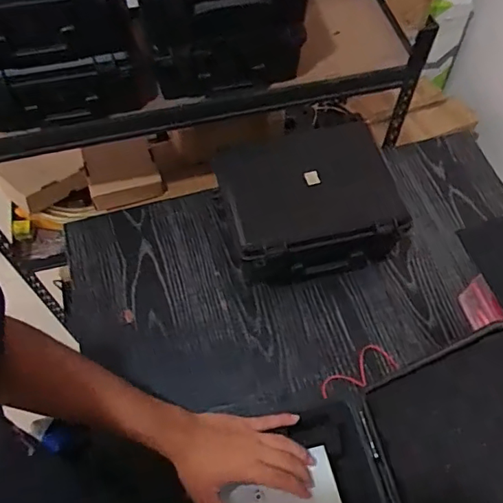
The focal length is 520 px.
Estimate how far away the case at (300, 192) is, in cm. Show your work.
Edge pixels: (233, 224), (393, 179)
Actual size ≈ 27.2 cm
Size in the image = √((393 - 233)² + (224 - 179)²) = 166 px
Distance = focal length × actual size / size in the image = 520 × 27.2 / 166 = 85.2 cm
